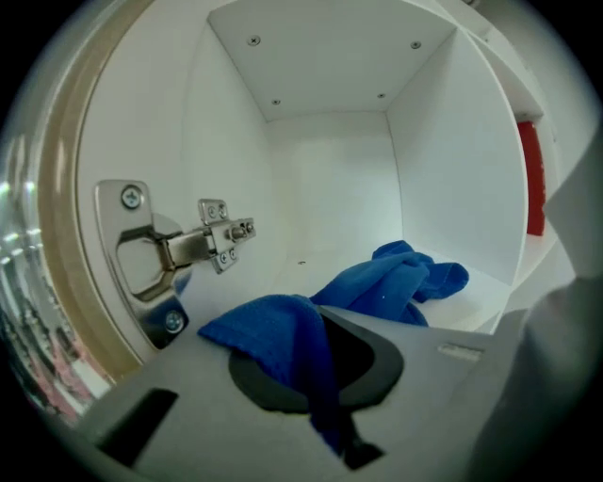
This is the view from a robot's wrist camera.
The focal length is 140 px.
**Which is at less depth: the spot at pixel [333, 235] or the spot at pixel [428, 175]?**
the spot at pixel [428, 175]

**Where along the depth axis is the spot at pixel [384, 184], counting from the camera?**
0.277 m

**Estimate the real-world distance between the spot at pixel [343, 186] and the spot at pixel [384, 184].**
0.095 m

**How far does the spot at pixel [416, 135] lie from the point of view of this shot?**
0.179 m

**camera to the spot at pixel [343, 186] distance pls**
0.285 m

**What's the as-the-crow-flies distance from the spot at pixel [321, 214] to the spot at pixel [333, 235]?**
0.054 m

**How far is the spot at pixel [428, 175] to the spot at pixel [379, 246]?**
0.178 m

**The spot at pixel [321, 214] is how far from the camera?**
0.299 m

